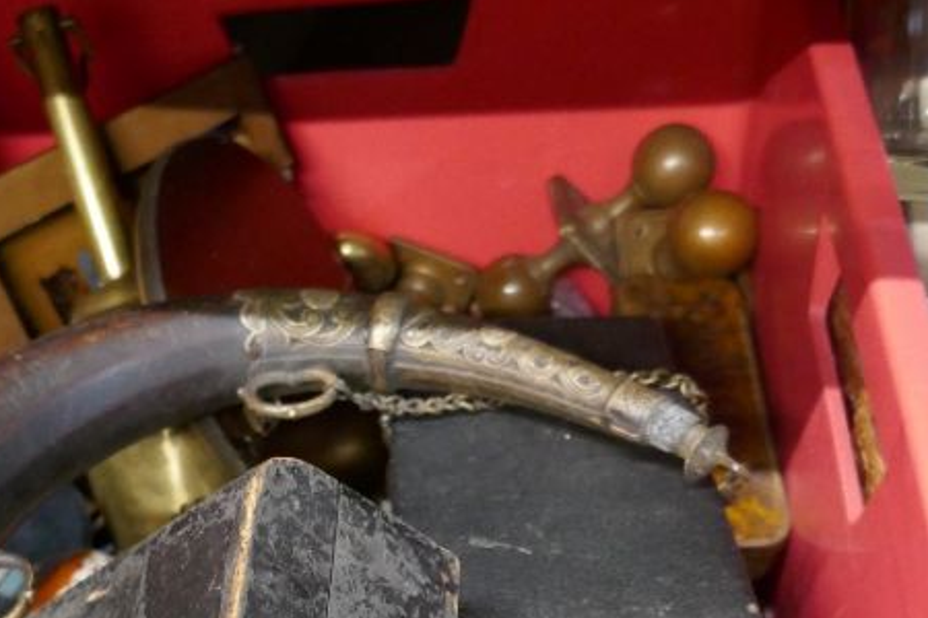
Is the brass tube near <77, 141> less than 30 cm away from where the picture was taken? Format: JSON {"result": false}
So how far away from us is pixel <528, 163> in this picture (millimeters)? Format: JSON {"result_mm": 848}
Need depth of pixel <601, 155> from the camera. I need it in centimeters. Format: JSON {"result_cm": 83.8}
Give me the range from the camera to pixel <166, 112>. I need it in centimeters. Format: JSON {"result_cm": 81.6}
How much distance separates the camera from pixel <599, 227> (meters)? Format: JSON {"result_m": 0.810}
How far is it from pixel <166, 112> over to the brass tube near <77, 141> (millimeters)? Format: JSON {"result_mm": 69}
